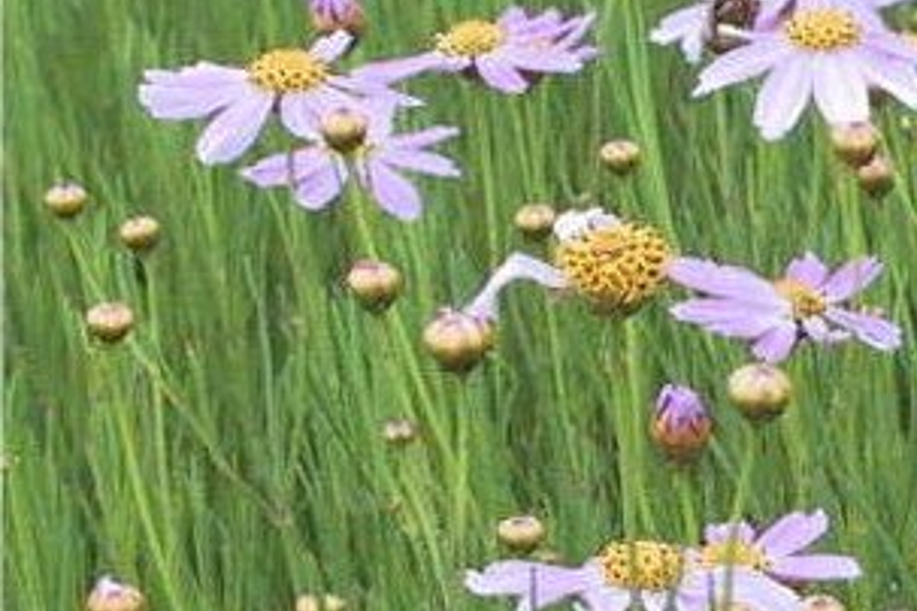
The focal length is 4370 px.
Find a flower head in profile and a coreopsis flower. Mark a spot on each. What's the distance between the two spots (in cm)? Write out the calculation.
Flower head in profile: pixel (261, 95), depth ≈ 42.8 cm
Coreopsis flower: pixel (830, 68), depth ≈ 42.2 cm
Gap in the image plane ≈ 5.6 cm
Depth gap = 42.8 − 42.2 = 0.6 cm
Total distance = √(gap in the image plane² + depth gap²) = √(5.6² + 0.6²) = 5.6 cm
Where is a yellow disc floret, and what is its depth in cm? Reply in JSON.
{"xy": [615, 264], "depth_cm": 35.3}
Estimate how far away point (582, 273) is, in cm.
35.4
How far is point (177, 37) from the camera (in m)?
0.56
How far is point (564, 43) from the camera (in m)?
0.44
